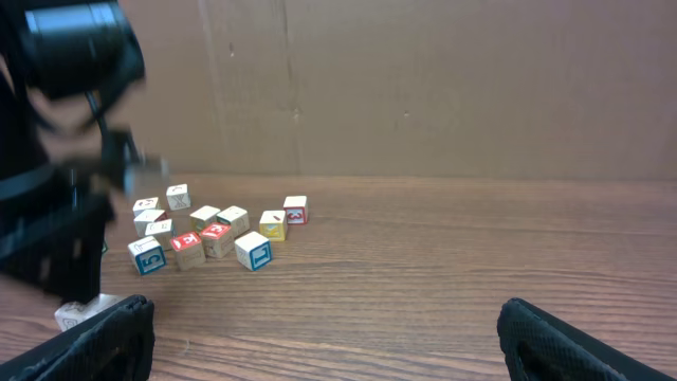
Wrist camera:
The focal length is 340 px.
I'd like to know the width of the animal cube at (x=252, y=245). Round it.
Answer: 4 cm
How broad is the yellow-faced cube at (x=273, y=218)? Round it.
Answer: 4 cm
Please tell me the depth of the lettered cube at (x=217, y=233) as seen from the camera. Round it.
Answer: 42 cm
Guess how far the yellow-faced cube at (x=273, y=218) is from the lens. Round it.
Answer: 45 cm
